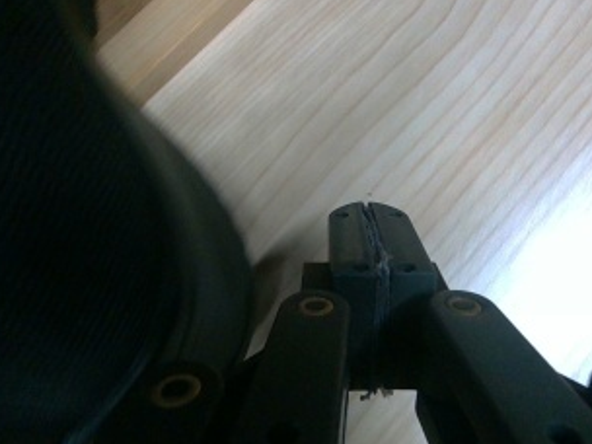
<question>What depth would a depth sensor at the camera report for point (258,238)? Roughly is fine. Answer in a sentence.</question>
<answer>It's 6 inches away.</answer>
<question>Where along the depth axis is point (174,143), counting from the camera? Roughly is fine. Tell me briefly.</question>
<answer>Looks like 6 inches.</answer>
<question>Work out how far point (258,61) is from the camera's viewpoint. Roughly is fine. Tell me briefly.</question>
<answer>Somewhere near 6 inches.</answer>
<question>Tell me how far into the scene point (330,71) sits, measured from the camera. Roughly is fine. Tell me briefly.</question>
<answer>6 inches from the camera.</answer>
